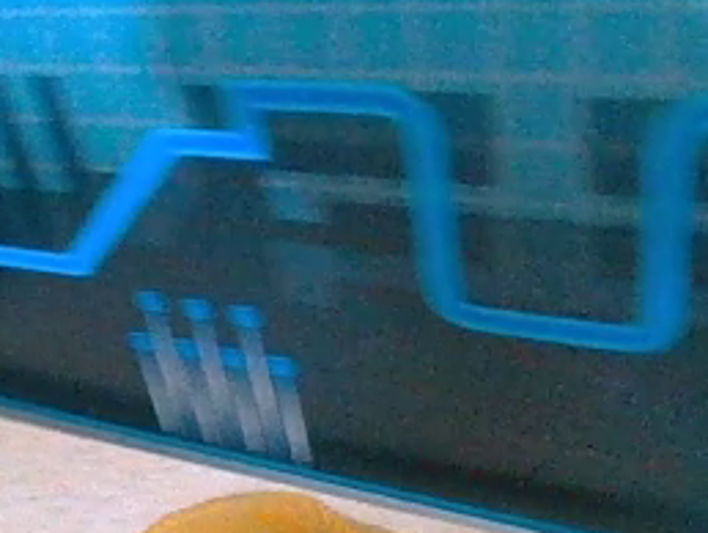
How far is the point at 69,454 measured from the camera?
31.05 inches

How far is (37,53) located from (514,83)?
280 mm

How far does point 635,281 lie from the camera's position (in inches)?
22.28

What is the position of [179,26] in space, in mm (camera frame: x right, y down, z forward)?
(-93, -127, 573)

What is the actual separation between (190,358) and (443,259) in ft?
0.73

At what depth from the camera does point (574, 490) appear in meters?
0.68

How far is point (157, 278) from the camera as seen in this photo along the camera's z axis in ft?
2.31

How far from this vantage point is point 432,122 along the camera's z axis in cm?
55.3

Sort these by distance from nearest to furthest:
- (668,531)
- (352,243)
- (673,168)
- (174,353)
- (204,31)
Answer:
(673,168)
(204,31)
(352,243)
(668,531)
(174,353)

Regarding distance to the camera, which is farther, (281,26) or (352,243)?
(352,243)

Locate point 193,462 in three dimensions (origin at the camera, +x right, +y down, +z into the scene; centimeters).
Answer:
(-11.7, 14.3, 76.8)

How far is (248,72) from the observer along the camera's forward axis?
1.890 feet

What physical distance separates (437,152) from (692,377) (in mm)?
179

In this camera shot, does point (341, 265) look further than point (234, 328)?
No

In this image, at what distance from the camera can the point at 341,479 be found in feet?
2.44

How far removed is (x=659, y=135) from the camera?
0.51m

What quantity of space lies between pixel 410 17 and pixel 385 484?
0.34 meters

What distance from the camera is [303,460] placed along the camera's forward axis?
0.76 metres

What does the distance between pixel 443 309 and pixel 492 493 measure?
152 mm

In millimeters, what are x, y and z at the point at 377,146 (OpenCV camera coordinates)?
(10, -61, 574)

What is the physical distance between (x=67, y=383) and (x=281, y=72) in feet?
1.21

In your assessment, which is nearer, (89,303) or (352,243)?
(352,243)

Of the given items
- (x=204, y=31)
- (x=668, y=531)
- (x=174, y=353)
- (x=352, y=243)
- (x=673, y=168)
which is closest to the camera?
(x=673, y=168)
